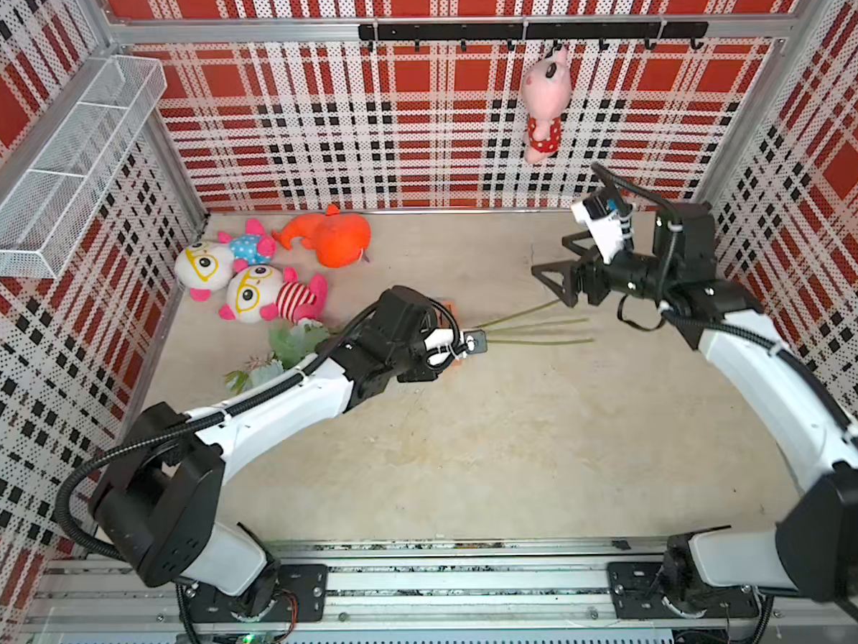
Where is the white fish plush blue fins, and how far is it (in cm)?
(202, 265), 104.6 cm
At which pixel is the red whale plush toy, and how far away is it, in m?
(337, 238), 1.098 m
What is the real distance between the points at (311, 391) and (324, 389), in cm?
1.6
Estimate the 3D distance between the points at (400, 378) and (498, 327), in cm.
18.1
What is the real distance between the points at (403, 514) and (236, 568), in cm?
27.3
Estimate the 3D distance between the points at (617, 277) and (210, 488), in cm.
52.8
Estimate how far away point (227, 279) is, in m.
1.055
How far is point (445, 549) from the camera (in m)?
0.813
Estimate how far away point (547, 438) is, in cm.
90.6
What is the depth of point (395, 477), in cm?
86.1
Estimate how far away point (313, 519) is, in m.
0.826
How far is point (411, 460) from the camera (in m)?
0.876
